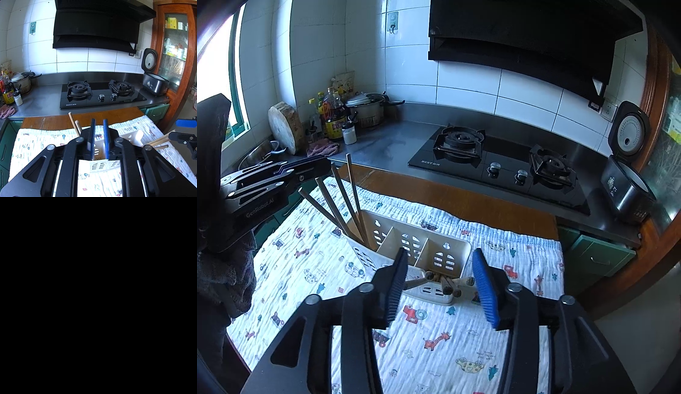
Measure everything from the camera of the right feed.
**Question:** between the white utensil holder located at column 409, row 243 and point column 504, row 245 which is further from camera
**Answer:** point column 504, row 245

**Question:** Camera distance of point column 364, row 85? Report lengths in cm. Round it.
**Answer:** around 95 centimetres

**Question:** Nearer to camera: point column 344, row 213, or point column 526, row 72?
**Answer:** point column 344, row 213

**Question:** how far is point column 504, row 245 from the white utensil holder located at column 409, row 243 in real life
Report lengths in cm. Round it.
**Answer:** around 24 centimetres

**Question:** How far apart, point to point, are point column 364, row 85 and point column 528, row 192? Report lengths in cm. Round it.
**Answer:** around 113 centimetres

